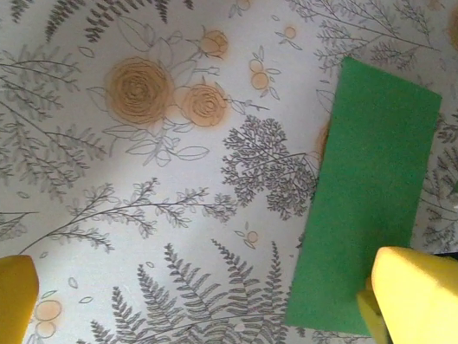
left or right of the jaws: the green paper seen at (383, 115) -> right
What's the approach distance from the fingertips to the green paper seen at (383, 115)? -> 0.173 metres
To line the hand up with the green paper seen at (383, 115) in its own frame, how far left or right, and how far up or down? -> right: 0.141 metres / down: 0.021 metres
